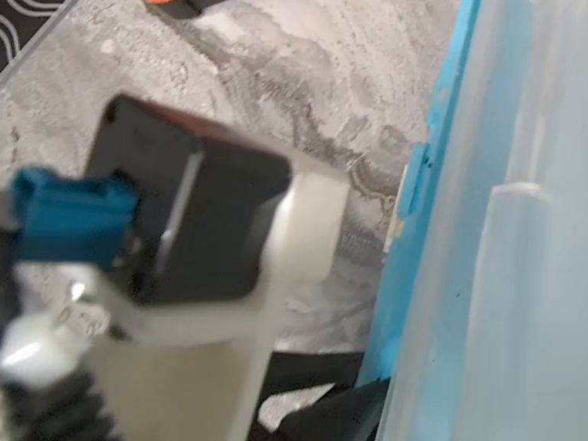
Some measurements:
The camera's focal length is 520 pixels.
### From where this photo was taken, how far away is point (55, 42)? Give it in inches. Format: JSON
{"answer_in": 17.1}

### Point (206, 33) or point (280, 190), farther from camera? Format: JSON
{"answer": "point (206, 33)"}

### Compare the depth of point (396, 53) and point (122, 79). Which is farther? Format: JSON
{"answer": "point (122, 79)"}

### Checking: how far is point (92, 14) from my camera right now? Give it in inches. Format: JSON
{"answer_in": 17.0}

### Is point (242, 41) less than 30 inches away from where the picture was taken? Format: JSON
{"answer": true}

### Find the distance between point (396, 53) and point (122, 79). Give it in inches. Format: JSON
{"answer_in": 7.5}

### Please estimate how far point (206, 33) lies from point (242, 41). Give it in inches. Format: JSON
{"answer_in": 1.1}

